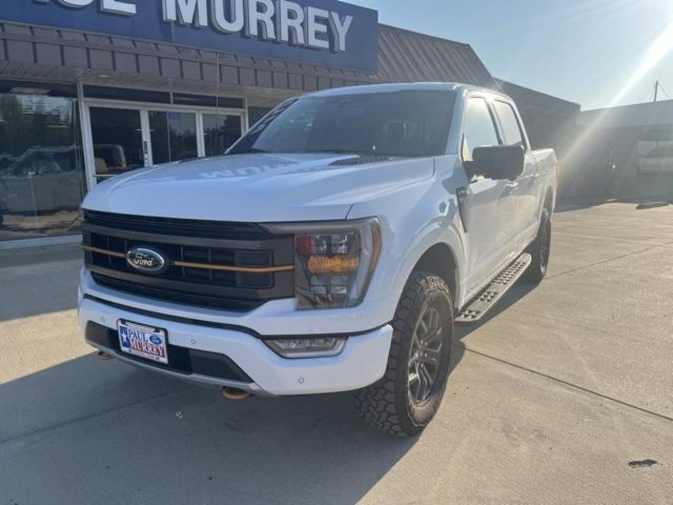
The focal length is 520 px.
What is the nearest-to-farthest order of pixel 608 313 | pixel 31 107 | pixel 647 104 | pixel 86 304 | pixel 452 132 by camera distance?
pixel 86 304 < pixel 452 132 < pixel 608 313 < pixel 31 107 < pixel 647 104

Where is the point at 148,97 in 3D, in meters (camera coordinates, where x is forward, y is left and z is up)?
(9.34, 3.39, 2.79)

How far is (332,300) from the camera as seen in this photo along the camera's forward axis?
7.47 feet

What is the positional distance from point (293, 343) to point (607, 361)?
2735 mm

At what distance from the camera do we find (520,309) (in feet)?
16.9

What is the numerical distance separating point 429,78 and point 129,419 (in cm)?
1153

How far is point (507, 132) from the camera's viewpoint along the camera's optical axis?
4723 millimetres

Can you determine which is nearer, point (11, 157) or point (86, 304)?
point (86, 304)

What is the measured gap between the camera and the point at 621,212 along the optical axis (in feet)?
48.9

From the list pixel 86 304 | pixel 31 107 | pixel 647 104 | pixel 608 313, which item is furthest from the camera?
pixel 647 104

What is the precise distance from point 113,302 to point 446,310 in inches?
71.3

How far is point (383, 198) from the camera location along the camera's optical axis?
7.96 ft

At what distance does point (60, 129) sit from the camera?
28.3 feet

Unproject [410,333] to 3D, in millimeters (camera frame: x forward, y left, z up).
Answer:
(2549, -362, -399)

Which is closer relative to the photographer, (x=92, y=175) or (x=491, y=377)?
(x=491, y=377)

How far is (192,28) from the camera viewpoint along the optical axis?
8016mm

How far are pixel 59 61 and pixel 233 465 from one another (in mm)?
6605

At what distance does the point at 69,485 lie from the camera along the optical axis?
8.11 feet

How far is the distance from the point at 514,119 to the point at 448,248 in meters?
2.82

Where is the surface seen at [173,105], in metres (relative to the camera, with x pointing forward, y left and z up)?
(9.74, 3.06, 2.77)

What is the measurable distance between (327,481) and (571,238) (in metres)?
8.58

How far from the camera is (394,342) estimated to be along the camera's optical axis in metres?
2.50

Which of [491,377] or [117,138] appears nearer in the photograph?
[491,377]
